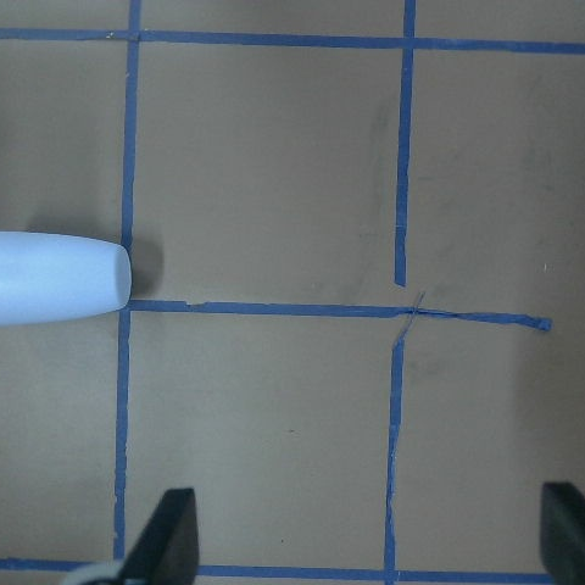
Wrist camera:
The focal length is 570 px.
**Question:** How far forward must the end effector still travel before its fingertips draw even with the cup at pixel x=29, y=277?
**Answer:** approximately 0.275 m

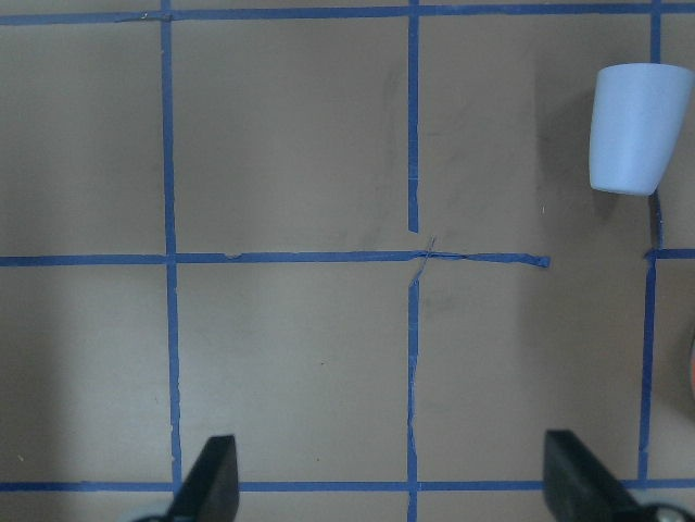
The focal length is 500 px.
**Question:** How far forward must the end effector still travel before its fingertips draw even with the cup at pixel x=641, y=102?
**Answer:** approximately 0.288 m

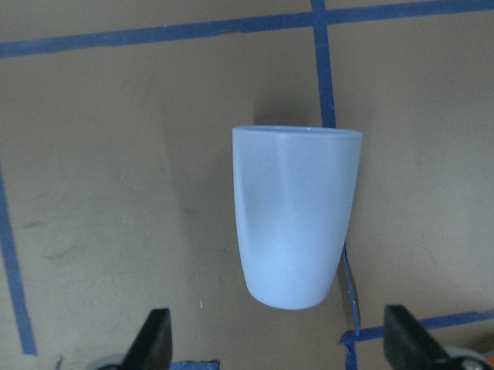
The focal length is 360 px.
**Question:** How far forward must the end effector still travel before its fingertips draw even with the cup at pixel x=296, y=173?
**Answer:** approximately 0.036 m

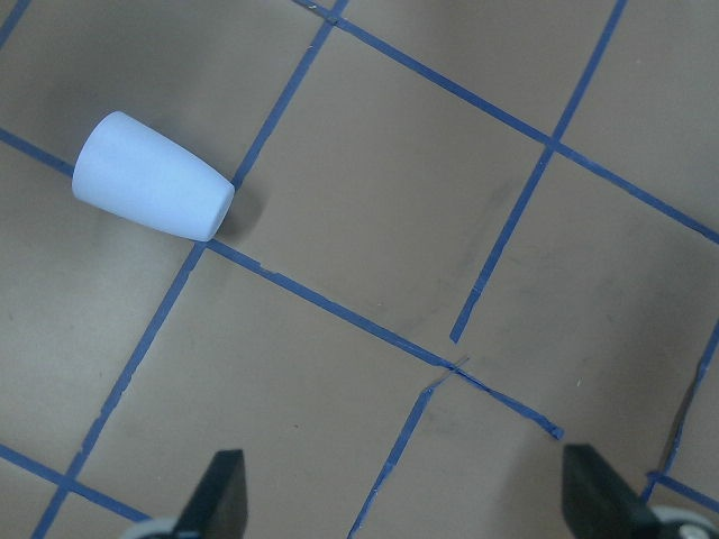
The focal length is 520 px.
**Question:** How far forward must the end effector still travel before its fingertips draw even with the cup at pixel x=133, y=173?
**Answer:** approximately 0.242 m

